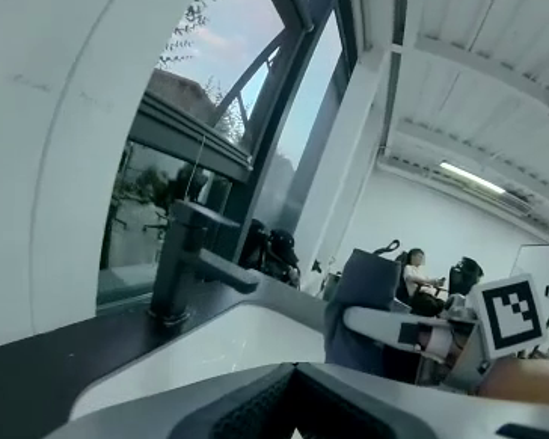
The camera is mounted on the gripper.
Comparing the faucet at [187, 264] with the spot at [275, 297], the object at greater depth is the spot at [275, 297].
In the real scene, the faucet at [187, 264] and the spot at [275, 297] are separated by 33 centimeters, point to point.
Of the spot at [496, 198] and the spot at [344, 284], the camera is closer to the spot at [344, 284].
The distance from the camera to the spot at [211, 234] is 115 centimeters.
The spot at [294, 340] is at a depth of 42 centimeters.
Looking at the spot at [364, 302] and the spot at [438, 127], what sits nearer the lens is the spot at [364, 302].
